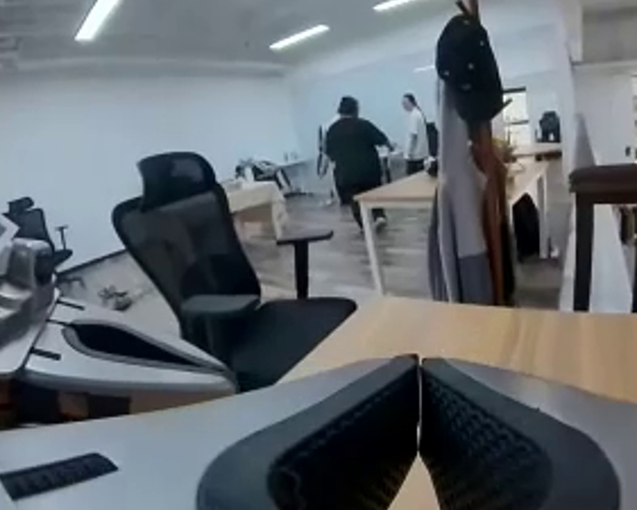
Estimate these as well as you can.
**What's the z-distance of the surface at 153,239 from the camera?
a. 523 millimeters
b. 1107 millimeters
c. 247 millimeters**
b

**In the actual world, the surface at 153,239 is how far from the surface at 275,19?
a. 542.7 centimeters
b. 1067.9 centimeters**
a

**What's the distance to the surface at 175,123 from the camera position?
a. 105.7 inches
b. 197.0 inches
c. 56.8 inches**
b

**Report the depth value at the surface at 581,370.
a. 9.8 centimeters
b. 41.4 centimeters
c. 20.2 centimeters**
b

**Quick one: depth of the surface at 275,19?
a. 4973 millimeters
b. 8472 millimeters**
a

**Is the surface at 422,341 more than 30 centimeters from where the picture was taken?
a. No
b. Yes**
b

